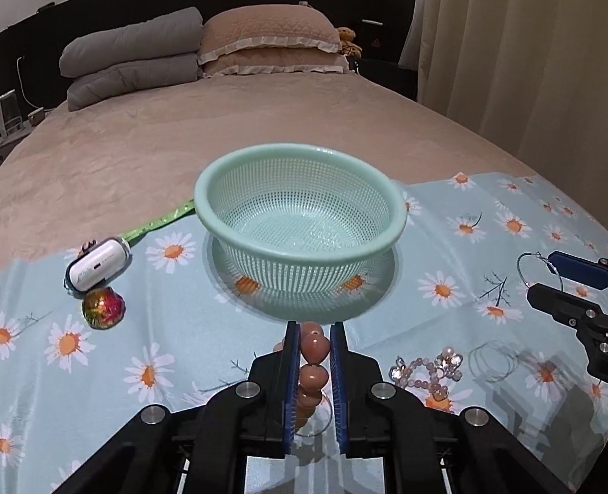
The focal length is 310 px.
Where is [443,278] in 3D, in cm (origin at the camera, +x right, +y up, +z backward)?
(16.1, -3.6, -32.7)

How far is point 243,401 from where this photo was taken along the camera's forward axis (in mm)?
67

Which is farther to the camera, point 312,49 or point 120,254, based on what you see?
point 312,49

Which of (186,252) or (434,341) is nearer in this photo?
(434,341)

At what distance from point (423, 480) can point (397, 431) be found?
0.015m

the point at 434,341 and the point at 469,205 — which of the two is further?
the point at 469,205

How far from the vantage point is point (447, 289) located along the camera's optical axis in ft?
1.030

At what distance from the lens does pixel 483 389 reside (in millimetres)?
220

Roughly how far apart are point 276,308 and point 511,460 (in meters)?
0.251

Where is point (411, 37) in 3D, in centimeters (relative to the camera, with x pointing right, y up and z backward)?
(68.0, 136.5, -156.1)

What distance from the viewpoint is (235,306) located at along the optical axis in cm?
27.9

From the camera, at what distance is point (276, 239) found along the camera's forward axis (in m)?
0.347

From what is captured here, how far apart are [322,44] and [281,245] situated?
1.257 meters

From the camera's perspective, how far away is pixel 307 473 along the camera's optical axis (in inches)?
6.75

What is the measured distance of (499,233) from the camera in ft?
1.278

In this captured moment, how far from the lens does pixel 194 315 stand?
26.5 centimetres

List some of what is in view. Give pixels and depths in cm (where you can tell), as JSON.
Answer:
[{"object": "bed", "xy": [124, 144], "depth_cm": 56.6}, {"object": "shiny red ball", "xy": [104, 307], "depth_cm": 24.7}, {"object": "white case", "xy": [98, 270], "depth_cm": 27.6}, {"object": "pink bead bracelet", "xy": [428, 368]}]

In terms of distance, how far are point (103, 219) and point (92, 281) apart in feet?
0.431
